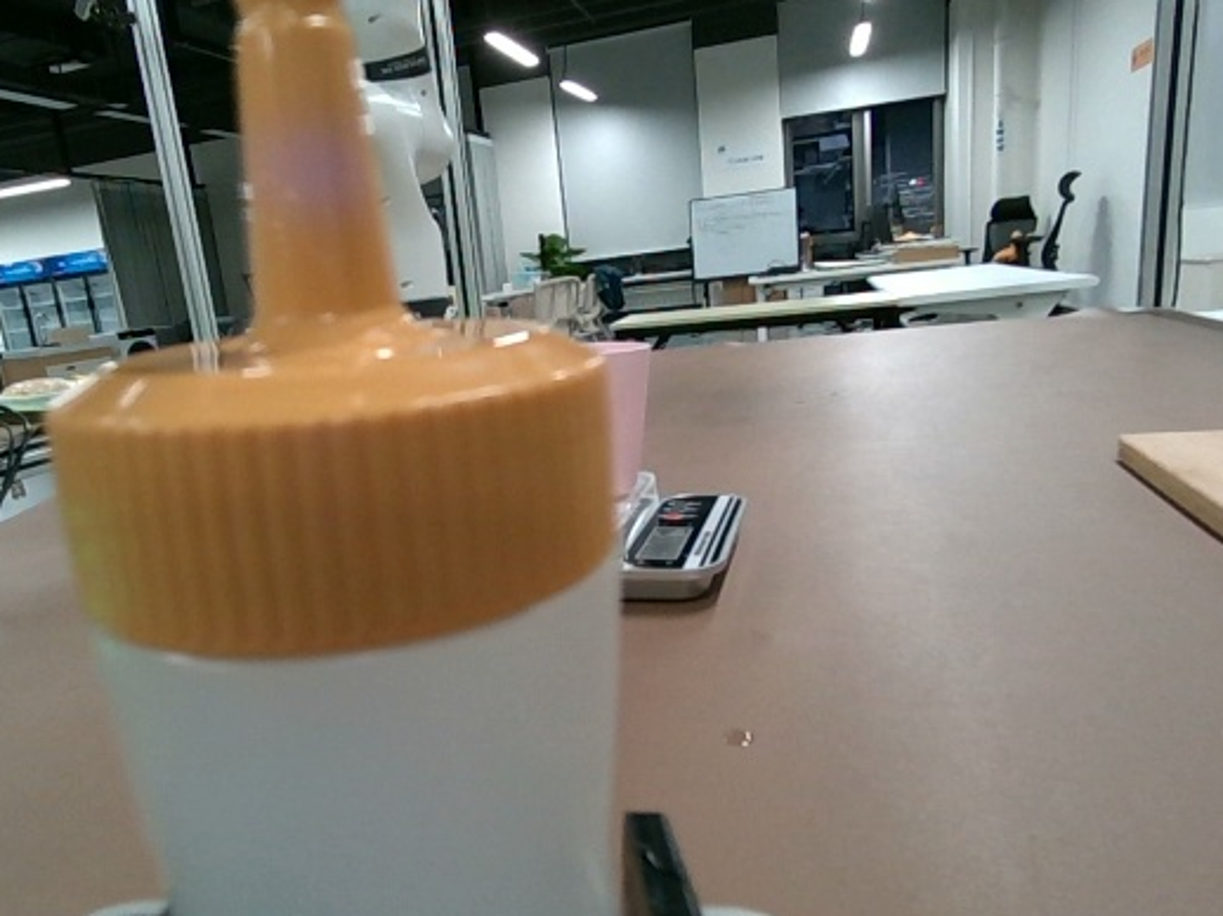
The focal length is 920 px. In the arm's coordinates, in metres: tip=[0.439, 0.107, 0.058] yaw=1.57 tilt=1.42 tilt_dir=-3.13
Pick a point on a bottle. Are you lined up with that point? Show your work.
Bottle: pixel (336, 515)
Where the gripper would land if lowered straight down: below the image
Offset right in the image ~ 0.005 m
Offset up in the image ~ -0.071 m (as if seen from straight overhead; perspective puts the point's pixel above the landing spot)
Image right, in the arm's axes = (cos(yaw), sin(yaw)) = (cos(1.57), sin(1.57)) = (0.001, 1.000)
Image up, in the arm's axes = (-sin(yaw), cos(yaw)) = (-1.000, 0.001)
Move = offset right * image right + offset up * image up = 0.005 * (0.001, 1.000) + (-0.071) * (-1.000, 0.001) = (0.071, 0.005) m
Goal = tip + move = (0.439, 0.107) + (0.071, 0.005) = (0.510, 0.112) m
Length of the move = sqrt(0.071**2 + 0.005**2) = 0.071 m
Lined up (within 0.02 m)? 0.071 >= 0.02, so no
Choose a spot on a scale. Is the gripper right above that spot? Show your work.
Scale: pixel (678, 539)
Where the gripper would land if lowered straight down: below the image
Offset right in the image ~ 0.096 m
Offset up in the image ~ 0.327 m
Image right, in the arm's axes = (cos(yaw), sin(yaw)) = (cos(1.57), sin(1.57)) = (0.001, 1.000)
Image up, in the arm's axes = (-sin(yaw), cos(yaw)) = (-1.000, 0.001)
Move = offset right * image right + offset up * image up = 0.096 * (0.001, 1.000) + 0.327 * (-1.000, 0.001) = (-0.327, 0.096) m
Goal = tip + move = (0.439, 0.107) + (-0.327, 0.096) = (0.112, 0.203) m
Length of the move = sqrt((-0.327)**2 + 0.096**2) = 0.341 m
Lined up (within 0.02 m)? 0.341 >= 0.02, so no
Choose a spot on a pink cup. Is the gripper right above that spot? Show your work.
Pink cup: pixel (636, 369)
Where the gripper would land if lowered straight down: below the image
Offset right in the image ~ 0.087 m
Offset up in the image ~ 0.364 m
Image right, in the arm's axes = (cos(yaw), sin(yaw)) = (cos(1.57), sin(1.57)) = (0.001, 1.000)
Image up, in the arm's axes = (-sin(yaw), cos(yaw)) = (-1.000, 0.001)
Move = offset right * image right + offset up * image up = 0.087 * (0.001, 1.000) + 0.364 * (-1.000, 0.001) = (-0.364, 0.087) m
Goal = tip + move = (0.439, 0.107) + (-0.364, 0.087) = (0.075, 0.194) m
Length of the move = sqrt((-0.364)**2 + 0.087**2) = 0.374 m
Lined up (within 0.02 m)? 0.374 >= 0.02, so no
